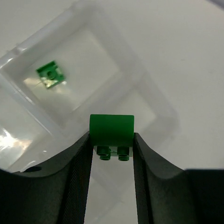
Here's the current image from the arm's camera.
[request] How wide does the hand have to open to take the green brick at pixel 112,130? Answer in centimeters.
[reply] Around 3.0 cm, I'd say.
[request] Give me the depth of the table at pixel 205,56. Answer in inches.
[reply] The table at pixel 205,56 sits about 15.9 in away.
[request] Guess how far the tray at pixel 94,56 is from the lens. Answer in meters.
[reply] I'd say 0.319 m.
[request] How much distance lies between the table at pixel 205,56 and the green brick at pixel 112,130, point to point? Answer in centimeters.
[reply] roughly 36.8 cm
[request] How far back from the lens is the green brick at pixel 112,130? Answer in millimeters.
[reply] It's roughly 123 mm from the lens.
